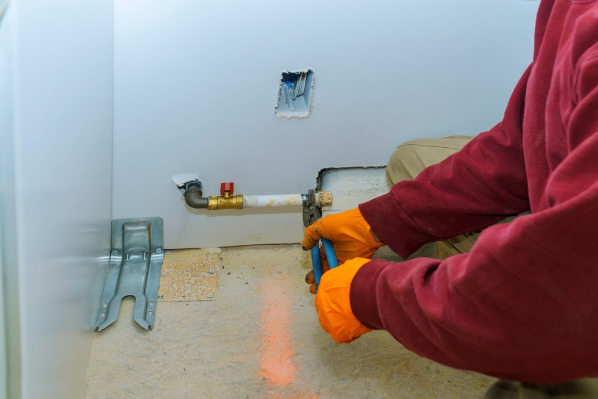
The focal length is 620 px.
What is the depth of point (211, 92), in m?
1.114
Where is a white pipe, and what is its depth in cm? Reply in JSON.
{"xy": [273, 200], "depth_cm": 120.8}
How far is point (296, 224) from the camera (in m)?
1.324
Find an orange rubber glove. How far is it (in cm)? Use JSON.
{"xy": [340, 302], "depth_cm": 84.9}
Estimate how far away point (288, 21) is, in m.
1.062
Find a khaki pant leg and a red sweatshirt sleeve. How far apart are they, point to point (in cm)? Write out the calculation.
Khaki pant leg: at (410, 170), depth ≈ 113.5 cm
Red sweatshirt sleeve: at (458, 189), depth ≈ 91.9 cm
Gap across the image ≈ 5.0 cm
Depth gap = 113.5 - 91.9 = 21.6 cm
Total distance = √(gap across the image² + depth gap²) = √(5.0² + 21.6²) = 22.2 cm
